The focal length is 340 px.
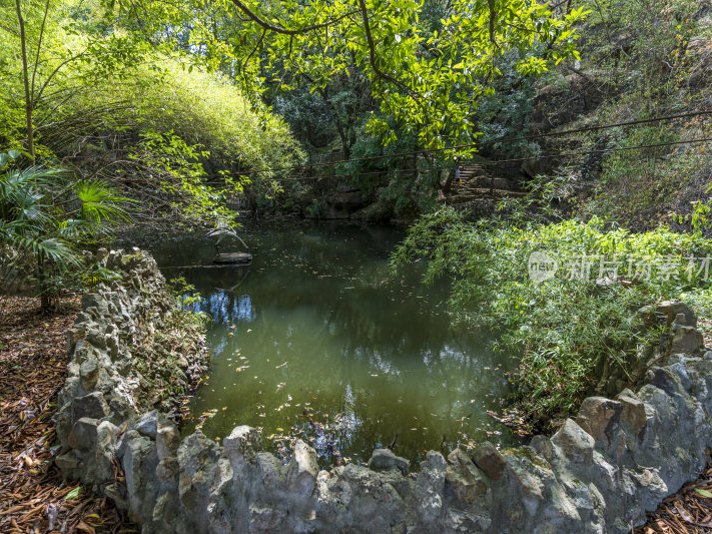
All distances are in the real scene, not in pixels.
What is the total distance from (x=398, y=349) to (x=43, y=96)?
575 centimetres

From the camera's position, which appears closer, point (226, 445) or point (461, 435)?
point (226, 445)

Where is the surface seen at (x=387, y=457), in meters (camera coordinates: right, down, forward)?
(0.13, 0.81, 1.46)

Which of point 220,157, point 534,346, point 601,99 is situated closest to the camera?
point 534,346

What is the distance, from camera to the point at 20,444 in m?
1.75

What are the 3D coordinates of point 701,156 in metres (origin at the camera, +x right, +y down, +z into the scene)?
(4.53, -1.45, 4.57)

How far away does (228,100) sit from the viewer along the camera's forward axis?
6.69 m

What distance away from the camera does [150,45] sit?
3647mm

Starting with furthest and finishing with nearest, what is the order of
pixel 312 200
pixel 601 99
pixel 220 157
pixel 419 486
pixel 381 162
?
pixel 312 200 → pixel 381 162 → pixel 601 99 → pixel 220 157 → pixel 419 486

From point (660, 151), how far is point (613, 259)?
17.0 feet

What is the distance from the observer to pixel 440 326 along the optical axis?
5.31m

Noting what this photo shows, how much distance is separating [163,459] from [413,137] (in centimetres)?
1080

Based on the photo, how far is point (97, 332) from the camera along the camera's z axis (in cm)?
242

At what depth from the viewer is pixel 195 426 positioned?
2.97 meters

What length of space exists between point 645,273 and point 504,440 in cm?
169

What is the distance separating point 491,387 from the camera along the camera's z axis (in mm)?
3690

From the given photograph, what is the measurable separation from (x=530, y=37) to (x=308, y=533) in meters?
2.84

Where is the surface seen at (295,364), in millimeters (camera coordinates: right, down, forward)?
(-751, 1207, 4228)

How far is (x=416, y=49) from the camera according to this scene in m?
2.21

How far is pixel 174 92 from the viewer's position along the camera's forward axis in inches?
203

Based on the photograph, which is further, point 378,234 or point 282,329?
point 378,234

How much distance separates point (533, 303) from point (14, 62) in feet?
23.0

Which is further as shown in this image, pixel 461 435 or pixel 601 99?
pixel 601 99
